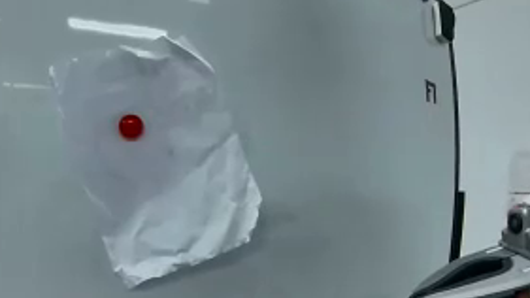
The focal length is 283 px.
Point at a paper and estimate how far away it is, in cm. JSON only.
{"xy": [178, 187], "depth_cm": 36.1}
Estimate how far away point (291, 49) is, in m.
0.455
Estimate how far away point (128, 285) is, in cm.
34.8
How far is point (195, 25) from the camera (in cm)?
38.8
